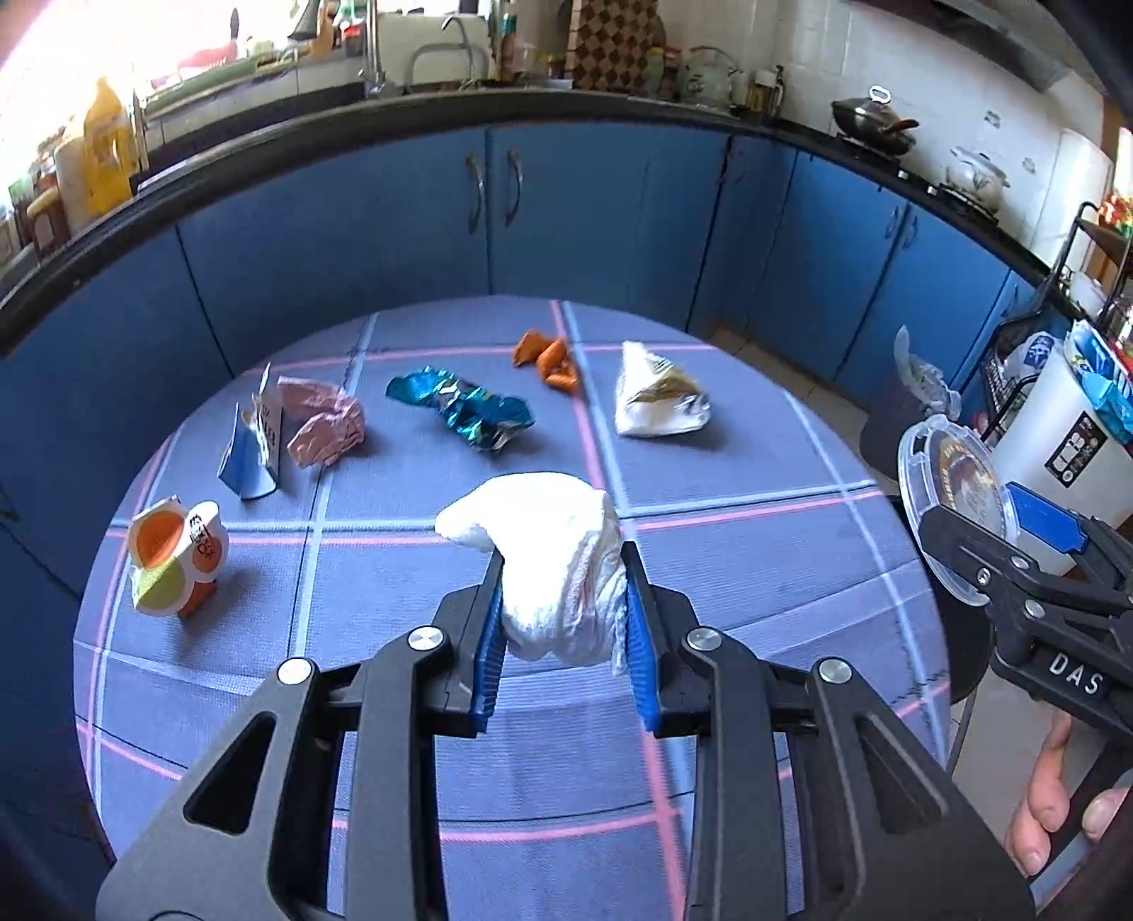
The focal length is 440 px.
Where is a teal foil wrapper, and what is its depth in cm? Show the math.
Position in the image: (461, 408)
Edges: (450, 431), (469, 382)
Apparent size = sqrt((469 - 450)**2 + (431 - 382)**2) = 53 px
Physical size ~ 3.1 cm
Depth = focal length * physical size / apparent size = 440 * 3.1 / 53 = 25.7 cm
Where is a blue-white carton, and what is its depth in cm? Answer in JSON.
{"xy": [252, 454], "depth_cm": 22.6}
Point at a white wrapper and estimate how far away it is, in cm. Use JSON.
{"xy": [656, 397], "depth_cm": 26.5}
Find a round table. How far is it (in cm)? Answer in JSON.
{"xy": [744, 567], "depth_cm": 21.6}
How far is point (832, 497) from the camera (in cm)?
25.0
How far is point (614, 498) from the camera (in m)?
0.242
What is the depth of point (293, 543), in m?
0.206
